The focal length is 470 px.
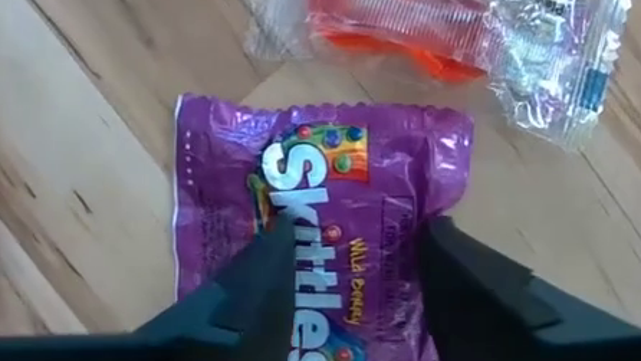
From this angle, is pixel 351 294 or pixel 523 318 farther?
pixel 351 294

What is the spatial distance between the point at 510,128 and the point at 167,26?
0.280 feet

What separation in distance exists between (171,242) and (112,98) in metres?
0.039

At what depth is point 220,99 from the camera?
113mm

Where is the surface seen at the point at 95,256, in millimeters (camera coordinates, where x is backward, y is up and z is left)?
(-121, -20, 58)

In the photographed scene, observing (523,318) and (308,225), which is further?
(308,225)

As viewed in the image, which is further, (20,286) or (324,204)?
(20,286)

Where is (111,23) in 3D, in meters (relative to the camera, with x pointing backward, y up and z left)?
(-0.113, 0.039, 0.052)

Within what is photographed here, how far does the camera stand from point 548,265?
111 millimetres

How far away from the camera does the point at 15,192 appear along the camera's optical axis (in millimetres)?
121

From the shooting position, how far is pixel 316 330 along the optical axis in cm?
10.7

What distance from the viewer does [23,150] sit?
0.391 ft

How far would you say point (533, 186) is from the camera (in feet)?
0.357

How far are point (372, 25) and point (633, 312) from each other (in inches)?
3.55

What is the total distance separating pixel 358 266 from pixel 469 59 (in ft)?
0.175

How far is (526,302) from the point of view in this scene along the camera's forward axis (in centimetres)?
6.7

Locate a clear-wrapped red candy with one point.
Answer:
(404,20)

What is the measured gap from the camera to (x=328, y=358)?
0.109 metres
